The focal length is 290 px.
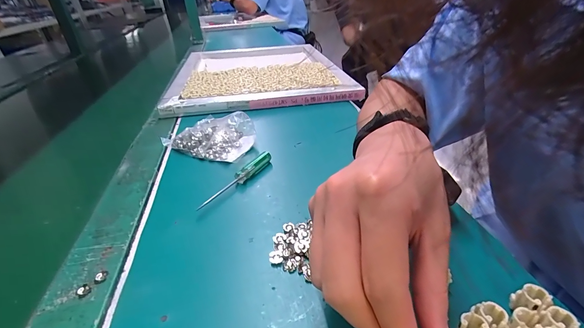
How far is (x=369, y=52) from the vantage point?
158.0 cm

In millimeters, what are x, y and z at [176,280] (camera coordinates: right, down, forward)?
(-90, 90, 226)

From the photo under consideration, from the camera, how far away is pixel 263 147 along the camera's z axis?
1.338ft

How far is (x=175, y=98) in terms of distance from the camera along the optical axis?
20.35 inches

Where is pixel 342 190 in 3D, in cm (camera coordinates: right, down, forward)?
(2.8, 1.4, 15.9)

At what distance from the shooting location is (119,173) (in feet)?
1.16

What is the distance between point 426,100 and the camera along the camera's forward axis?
1.116 feet

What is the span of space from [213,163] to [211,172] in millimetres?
14

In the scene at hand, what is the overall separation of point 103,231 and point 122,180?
0.279ft

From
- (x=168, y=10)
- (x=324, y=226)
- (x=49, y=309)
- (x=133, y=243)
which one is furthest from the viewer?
(x=168, y=10)

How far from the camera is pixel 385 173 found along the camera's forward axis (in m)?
0.15

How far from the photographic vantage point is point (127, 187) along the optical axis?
331 millimetres

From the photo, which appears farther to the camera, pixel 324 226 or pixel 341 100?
pixel 341 100

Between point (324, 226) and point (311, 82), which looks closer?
point (324, 226)

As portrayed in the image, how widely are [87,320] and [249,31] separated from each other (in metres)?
1.34

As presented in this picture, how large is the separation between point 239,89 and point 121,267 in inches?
15.16

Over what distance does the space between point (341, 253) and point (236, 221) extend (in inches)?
6.08

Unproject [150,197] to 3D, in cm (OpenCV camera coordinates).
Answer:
(-15.4, 3.7, 31.6)

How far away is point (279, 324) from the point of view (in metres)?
0.20

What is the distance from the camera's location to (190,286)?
22.3cm

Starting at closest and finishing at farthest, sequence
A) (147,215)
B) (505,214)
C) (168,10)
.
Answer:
(147,215)
(505,214)
(168,10)

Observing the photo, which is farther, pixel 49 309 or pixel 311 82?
pixel 311 82

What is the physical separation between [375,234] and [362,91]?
0.43 meters
